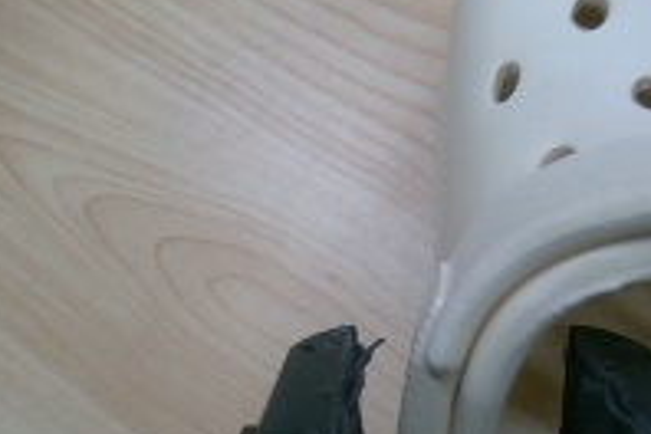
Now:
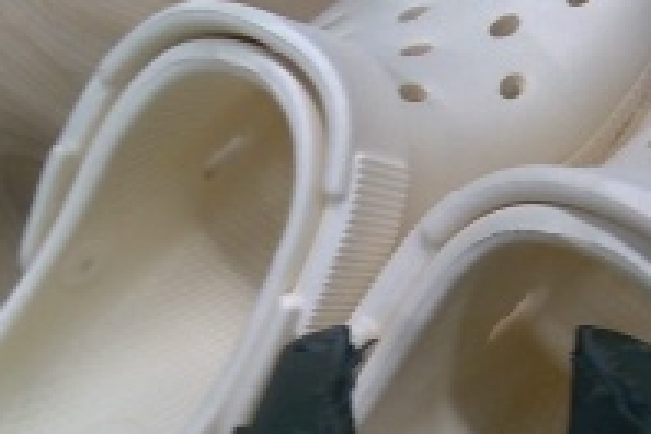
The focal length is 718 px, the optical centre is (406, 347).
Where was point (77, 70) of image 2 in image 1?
out of view
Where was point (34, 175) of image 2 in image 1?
out of view
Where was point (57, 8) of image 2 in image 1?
out of view
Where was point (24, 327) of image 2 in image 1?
out of view
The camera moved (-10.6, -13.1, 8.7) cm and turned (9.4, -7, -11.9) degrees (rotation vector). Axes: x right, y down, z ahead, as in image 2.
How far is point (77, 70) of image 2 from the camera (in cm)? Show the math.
Match in image 1: out of view, so can't triangulate
Estimated depth ≈ 31.6 cm
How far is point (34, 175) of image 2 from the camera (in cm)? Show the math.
Match in image 1: out of view, so can't triangulate
Estimated depth ≈ 28.9 cm
